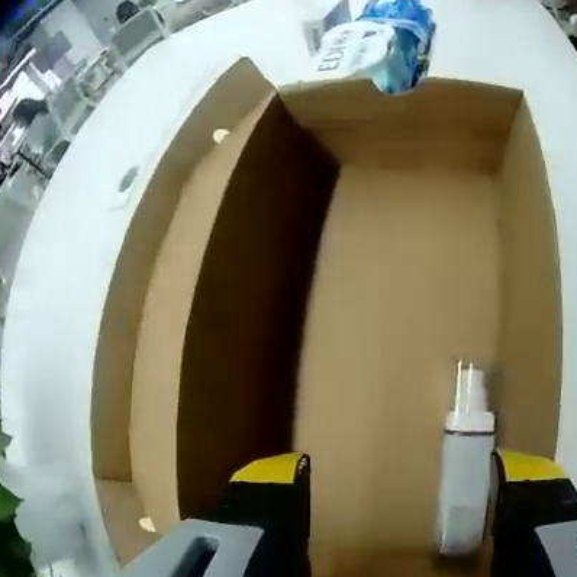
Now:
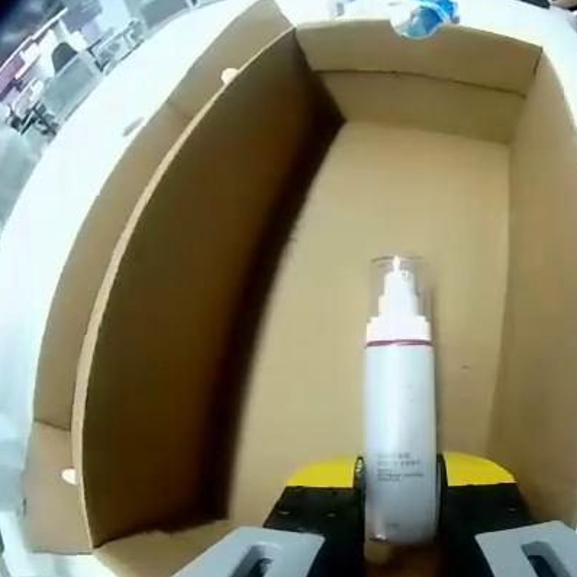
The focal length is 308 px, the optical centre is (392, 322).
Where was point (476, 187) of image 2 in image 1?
[468, 220]
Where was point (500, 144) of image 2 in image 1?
[487, 174]
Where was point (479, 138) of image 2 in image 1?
[467, 167]
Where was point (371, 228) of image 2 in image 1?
[380, 273]
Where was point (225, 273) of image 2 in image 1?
[263, 332]
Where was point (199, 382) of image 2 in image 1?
[256, 423]
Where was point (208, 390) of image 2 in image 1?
[263, 428]
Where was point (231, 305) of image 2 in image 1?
[271, 356]
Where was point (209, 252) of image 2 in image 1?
[248, 321]
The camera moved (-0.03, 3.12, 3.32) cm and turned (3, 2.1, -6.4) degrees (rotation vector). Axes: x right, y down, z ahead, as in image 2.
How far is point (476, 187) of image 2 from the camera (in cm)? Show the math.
In image 1: (468, 220)
Lens distortion: too large to triangulate
Depth by eye: about 18.1 cm
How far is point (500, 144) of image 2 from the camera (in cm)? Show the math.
In image 1: (487, 174)
Lens distortion: too large to triangulate
Depth by eye: about 18.8 cm
